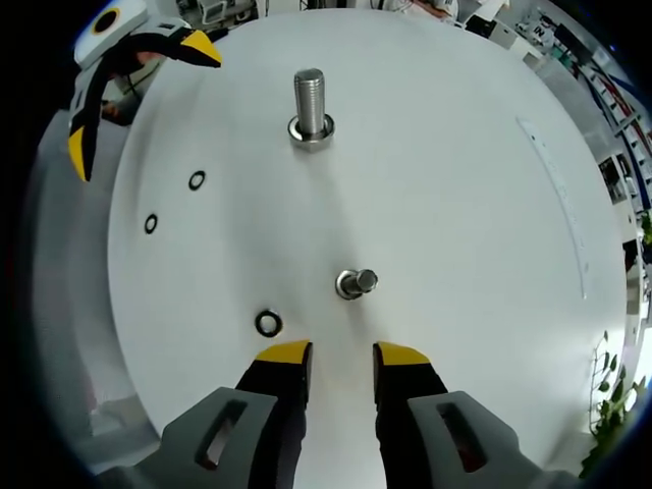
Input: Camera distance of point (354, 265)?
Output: 14.2 cm
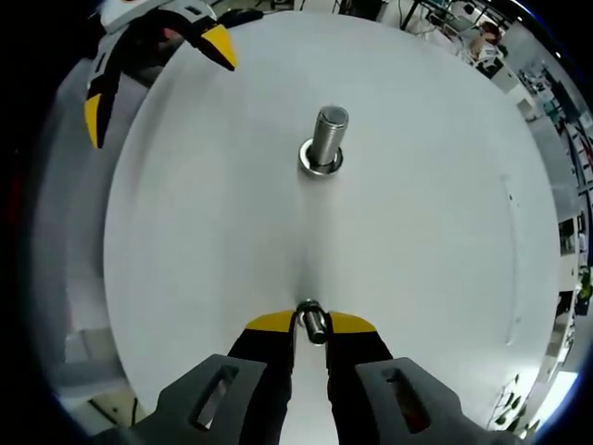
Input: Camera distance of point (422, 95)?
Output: 20.0 cm
